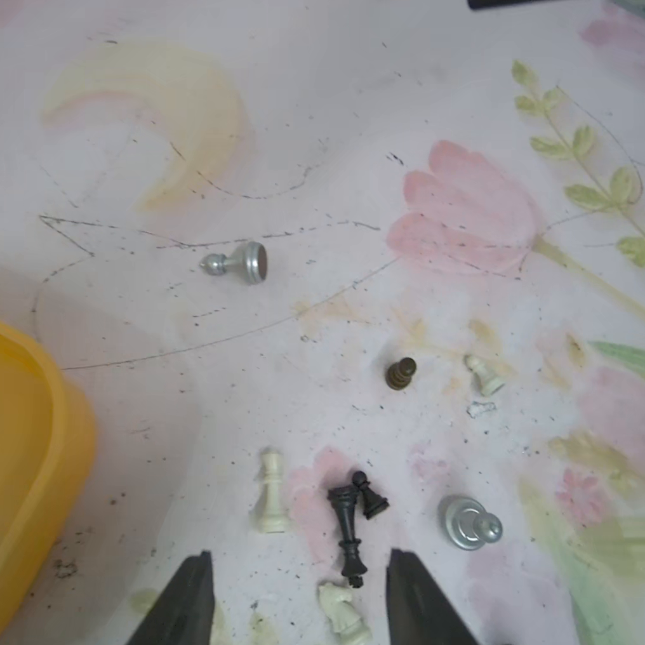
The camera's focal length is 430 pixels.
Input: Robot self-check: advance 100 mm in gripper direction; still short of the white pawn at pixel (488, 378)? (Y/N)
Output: Y
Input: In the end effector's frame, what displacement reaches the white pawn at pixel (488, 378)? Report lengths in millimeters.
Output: Right by 116 mm, down by 52 mm and forward by 161 mm
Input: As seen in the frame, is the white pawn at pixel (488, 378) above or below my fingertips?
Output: Above
